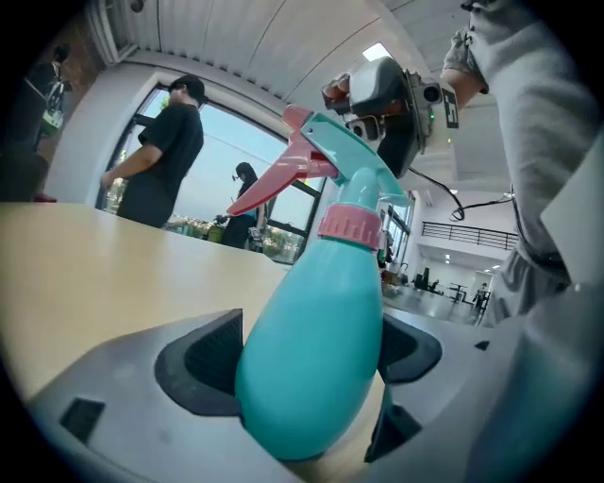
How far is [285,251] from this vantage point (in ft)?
8.22

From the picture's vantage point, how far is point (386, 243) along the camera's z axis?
321.8 centimetres

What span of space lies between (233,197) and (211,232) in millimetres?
597

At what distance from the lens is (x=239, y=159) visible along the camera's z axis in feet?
5.89

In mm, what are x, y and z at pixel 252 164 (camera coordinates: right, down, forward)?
(-802, -1150, 1918)

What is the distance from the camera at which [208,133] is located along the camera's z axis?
1.46m

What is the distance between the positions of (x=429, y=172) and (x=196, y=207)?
3.71 m

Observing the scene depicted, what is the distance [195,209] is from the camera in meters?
1.59

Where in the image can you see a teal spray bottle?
[307, 369]

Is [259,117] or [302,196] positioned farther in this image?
[302,196]

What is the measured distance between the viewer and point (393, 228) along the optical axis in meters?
4.89

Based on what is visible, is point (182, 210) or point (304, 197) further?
point (304, 197)

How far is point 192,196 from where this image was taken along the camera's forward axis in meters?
1.54

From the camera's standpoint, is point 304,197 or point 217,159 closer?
point 217,159

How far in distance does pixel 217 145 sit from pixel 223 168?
0.35m

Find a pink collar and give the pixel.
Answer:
[349, 224]

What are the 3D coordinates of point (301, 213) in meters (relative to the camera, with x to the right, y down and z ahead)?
(-0.080, -0.498, 2.549)

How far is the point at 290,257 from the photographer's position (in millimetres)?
2583

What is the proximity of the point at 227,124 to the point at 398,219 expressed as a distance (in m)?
5.84

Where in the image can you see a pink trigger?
(275,184)
